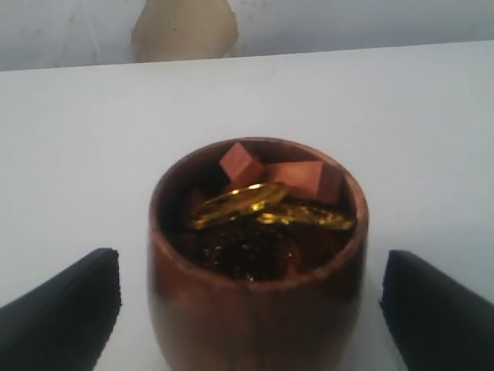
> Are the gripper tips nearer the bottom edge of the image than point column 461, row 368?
No.
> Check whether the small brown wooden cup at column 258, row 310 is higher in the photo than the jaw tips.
No.
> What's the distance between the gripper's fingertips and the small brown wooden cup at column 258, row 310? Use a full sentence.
The small brown wooden cup at column 258, row 310 sits 2.5 cm from the gripper's fingertips.
